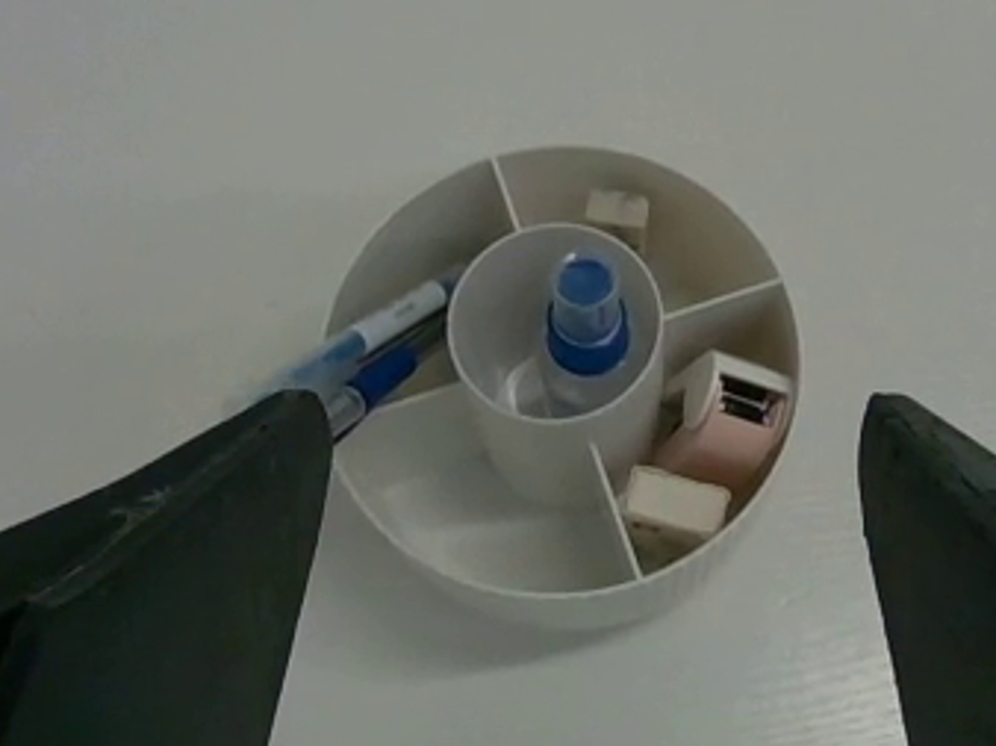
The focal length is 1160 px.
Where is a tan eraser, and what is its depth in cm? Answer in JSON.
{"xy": [667, 505], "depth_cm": 33.8}
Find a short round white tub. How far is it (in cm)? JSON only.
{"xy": [472, 535], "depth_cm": 41.7}
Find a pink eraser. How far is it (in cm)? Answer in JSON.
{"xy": [726, 414], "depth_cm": 34.2}
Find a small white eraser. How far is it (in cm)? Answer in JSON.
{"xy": [617, 204], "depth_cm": 38.3}
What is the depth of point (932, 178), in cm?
48.2
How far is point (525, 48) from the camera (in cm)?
51.4
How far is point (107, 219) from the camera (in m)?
0.478
